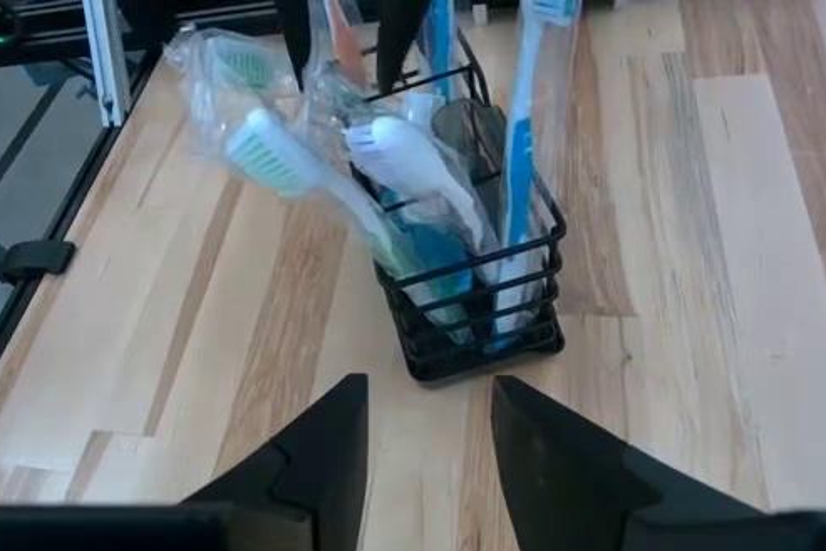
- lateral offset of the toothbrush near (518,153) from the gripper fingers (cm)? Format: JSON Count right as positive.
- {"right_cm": 4.2}
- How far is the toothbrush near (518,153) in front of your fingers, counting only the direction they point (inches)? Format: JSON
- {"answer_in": 4.6}
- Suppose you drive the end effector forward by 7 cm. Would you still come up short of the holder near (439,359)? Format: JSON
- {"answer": true}
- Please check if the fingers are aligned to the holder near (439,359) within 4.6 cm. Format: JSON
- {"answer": false}
